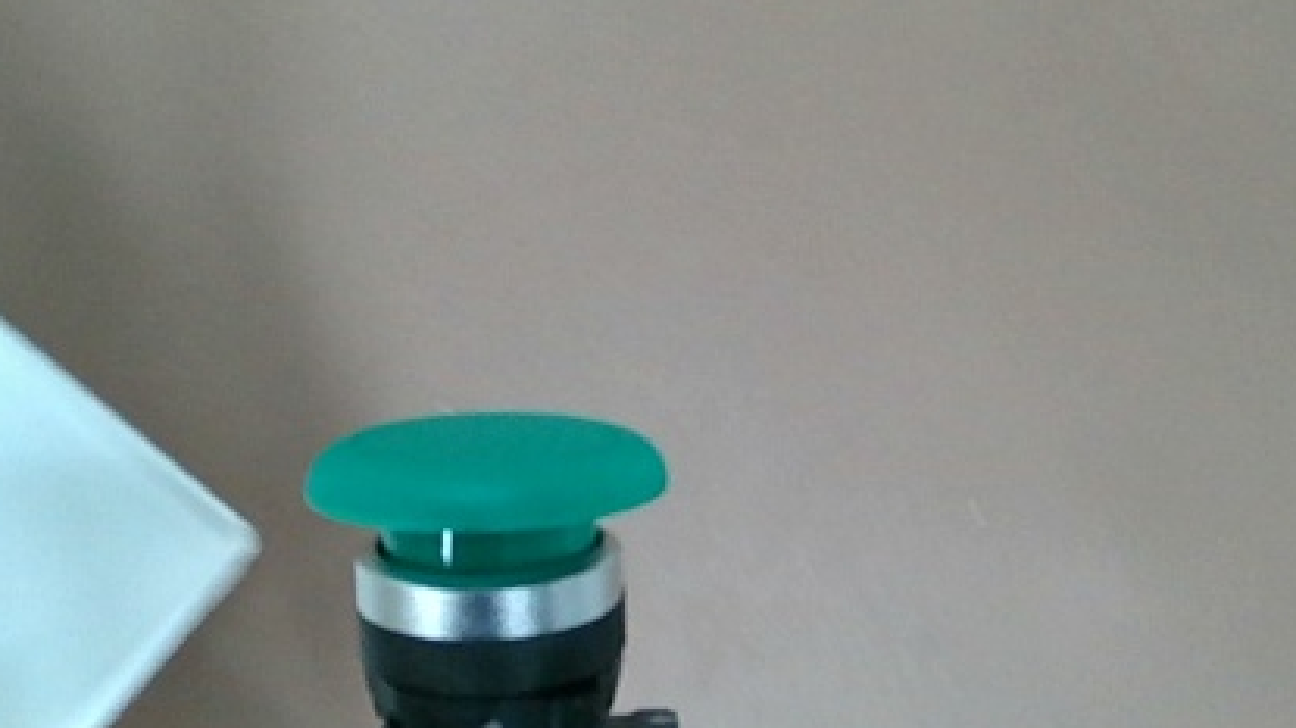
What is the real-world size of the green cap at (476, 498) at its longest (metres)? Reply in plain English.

The longest side of the green cap at (476, 498) is approximately 0.036 m.

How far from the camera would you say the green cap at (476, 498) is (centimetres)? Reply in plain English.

The green cap at (476, 498) appears at a camera distance of 12.3 cm.

